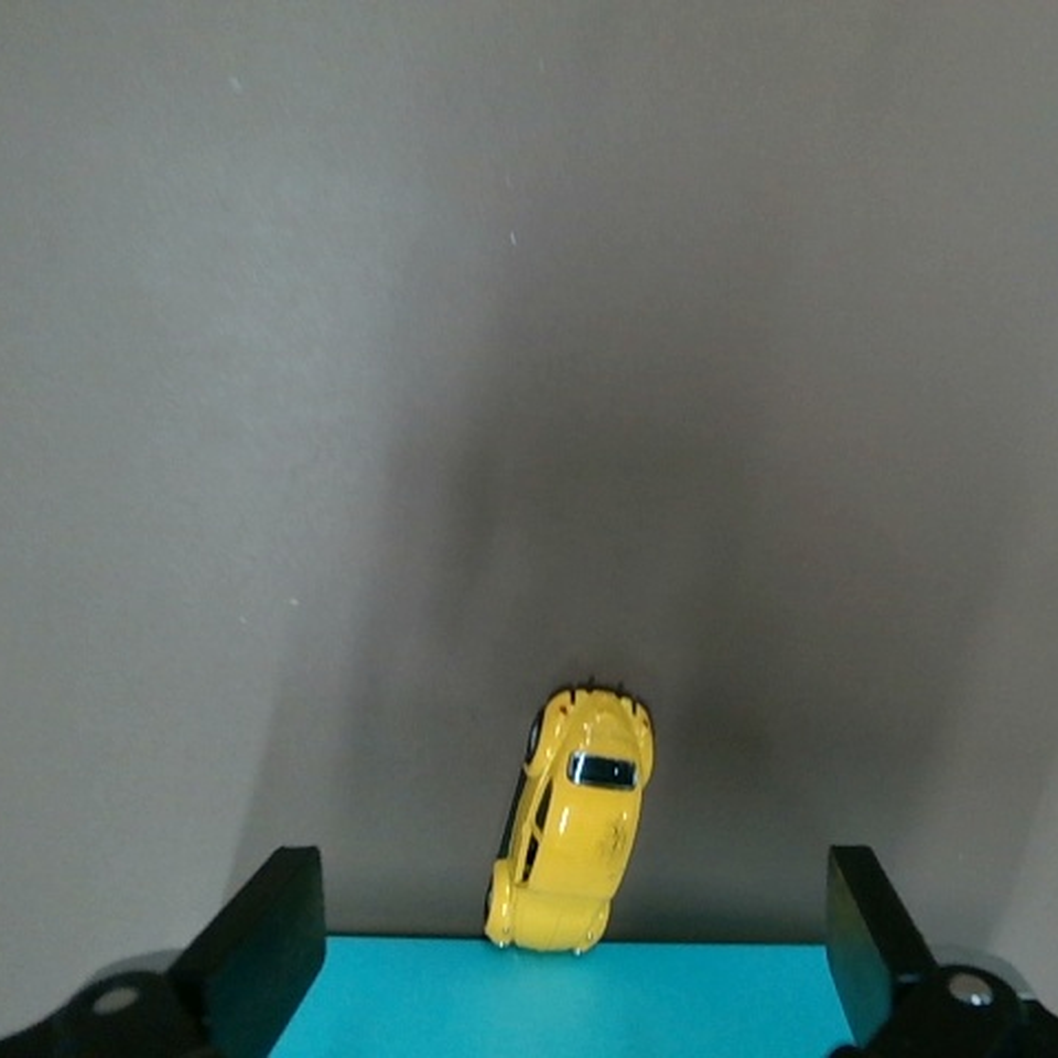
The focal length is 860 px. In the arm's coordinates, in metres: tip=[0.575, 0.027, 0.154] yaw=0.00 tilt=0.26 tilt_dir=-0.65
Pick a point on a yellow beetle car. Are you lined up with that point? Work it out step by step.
Yellow beetle car: at (571, 825)
Spot straight below the gripper: (513, 607)
Error right in the picture ≈ 0.014 m
Error up in the picture ≈ -0.070 m
Picture right, in the arm's axes = (cos(yaw), sin(yaw)) = (cos(0.00), sin(0.00)) = (1.000, 0.000)
Picture up, in the arm's axes = (-sin(yaw), cos(yaw)) = (0.000, 1.000)
Move = error right × picture right + error up × picture up = 0.014 × (1.000, 0.000) + (-0.070) × (0.000, 1.000) = (0.014, -0.070) m
Goal = tip + move = (0.575, 0.027) + (0.014, -0.070) = (0.589, -0.043) m
Length of the move = √(0.014² + (-0.070)²) = 0.071 m
Lined up (within 0.02 m)? 0.071 ≥ 0.02, so no
